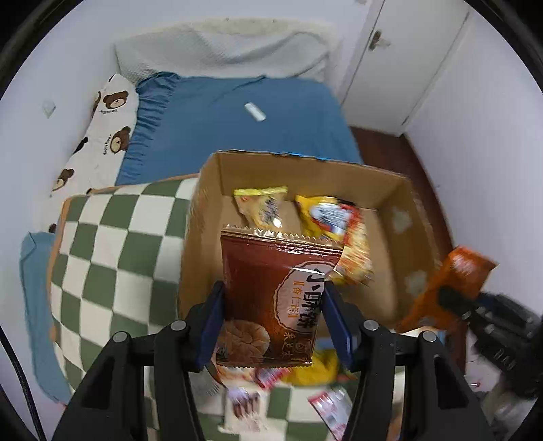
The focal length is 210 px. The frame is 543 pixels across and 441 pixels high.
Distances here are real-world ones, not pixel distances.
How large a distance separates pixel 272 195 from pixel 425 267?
0.855 ft

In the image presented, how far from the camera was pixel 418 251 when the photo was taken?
0.266 m

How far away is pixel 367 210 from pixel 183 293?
0.349 metres

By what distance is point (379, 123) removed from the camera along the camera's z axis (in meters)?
1.668

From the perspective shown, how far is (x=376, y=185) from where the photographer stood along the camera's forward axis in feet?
1.043

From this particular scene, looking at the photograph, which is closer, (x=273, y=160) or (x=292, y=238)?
(x=292, y=238)

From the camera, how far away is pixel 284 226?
1.040ft

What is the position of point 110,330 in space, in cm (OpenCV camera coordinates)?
(-26.0, 16.0, 23.5)

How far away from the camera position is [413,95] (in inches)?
49.54

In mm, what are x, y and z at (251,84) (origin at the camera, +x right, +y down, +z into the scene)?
(-119, -887, 1031)

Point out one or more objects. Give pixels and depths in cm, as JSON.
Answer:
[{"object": "bear-print pillow", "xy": [105, 128], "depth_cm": 70.0}, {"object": "green-and-white checked blanket", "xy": [112, 243], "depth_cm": 28.7}, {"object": "brown cookie packet", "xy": [272, 288], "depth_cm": 9.7}, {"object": "open cardboard box", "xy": [210, 217], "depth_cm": 28.9}, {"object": "blue sheet", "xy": [237, 128], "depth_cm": 88.4}]

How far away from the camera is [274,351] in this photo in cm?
10.4

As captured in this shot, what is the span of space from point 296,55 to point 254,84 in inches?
14.10

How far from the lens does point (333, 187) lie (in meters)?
0.328

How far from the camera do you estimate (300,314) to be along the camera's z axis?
0.101 metres

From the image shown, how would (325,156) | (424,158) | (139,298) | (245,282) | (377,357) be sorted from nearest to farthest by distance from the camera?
(377,357), (245,282), (139,298), (325,156), (424,158)

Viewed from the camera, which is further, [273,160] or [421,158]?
[421,158]

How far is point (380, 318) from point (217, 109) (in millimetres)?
1102
